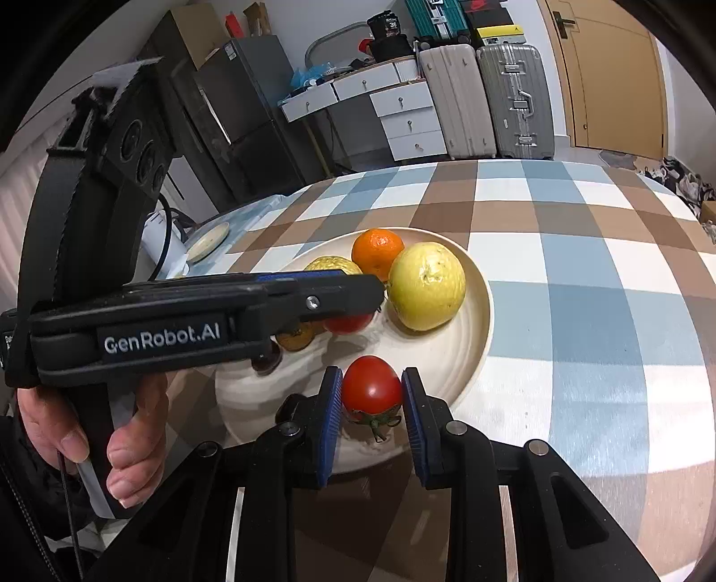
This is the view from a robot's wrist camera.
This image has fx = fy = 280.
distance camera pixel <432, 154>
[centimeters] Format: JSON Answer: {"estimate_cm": 144.6}
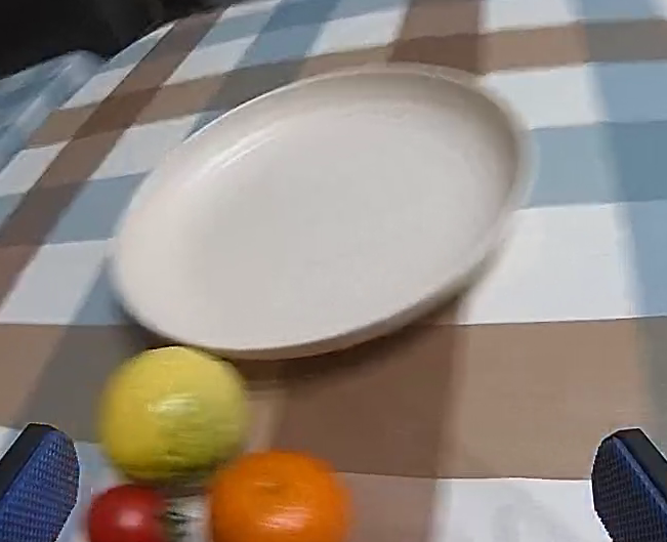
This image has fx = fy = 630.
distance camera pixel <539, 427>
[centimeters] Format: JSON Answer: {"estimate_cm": 19.2}
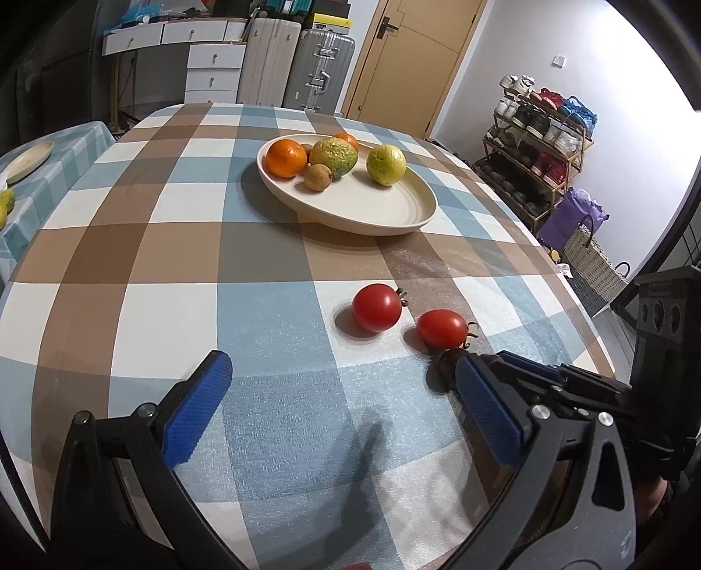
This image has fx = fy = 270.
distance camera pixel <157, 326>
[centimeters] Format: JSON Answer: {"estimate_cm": 12.6}
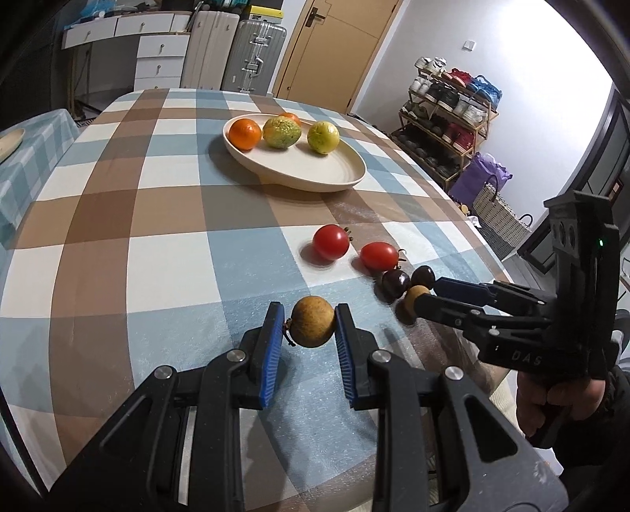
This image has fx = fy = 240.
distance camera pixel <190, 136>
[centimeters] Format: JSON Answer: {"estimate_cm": 27.7}
